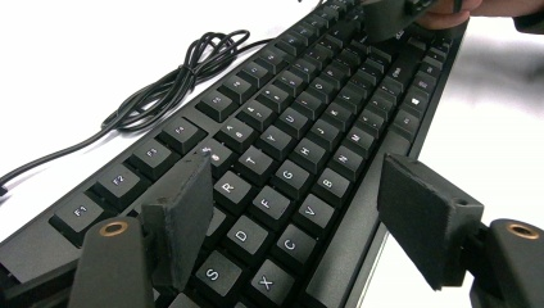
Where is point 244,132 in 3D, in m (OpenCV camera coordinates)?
(-0.015, -0.011, 0.150)

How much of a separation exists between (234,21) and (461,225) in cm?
24.6

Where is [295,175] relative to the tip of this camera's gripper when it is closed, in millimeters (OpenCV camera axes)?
(2, 3, 27)

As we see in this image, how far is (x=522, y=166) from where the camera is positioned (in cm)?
19.4

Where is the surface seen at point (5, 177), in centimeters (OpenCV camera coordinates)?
(-12.5, 1.1, 12.9)

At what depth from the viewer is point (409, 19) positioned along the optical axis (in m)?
0.141

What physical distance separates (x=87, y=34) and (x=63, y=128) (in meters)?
0.101

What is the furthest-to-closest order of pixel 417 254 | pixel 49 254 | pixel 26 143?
pixel 26 143 > pixel 49 254 > pixel 417 254

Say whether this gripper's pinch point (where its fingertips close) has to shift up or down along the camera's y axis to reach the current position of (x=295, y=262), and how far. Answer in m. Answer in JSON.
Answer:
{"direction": "down", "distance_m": 0.038}

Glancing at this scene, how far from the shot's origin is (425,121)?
0.615ft

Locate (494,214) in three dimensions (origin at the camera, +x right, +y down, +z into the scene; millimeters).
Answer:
(134, 37, 166)

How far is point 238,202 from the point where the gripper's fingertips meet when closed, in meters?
0.032

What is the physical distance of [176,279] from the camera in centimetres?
6.9

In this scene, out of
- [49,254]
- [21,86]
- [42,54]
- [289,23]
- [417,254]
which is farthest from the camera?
[289,23]

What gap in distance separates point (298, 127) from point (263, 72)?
0.049 m

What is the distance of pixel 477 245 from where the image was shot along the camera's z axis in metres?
0.065

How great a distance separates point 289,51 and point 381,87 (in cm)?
7.2

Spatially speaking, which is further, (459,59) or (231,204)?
(459,59)

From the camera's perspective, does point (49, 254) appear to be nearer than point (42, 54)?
Yes

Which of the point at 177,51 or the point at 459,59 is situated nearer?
the point at 177,51

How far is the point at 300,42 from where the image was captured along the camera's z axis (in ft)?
0.689

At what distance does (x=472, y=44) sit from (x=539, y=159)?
15.0 cm

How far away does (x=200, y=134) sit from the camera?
0.148 meters

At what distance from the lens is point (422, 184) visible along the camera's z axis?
0.077 metres

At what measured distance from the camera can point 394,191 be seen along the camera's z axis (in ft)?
0.296

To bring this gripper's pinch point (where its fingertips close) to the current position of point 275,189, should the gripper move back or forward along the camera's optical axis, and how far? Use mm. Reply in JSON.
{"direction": "forward", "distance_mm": 26}

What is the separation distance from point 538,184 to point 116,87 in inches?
11.45
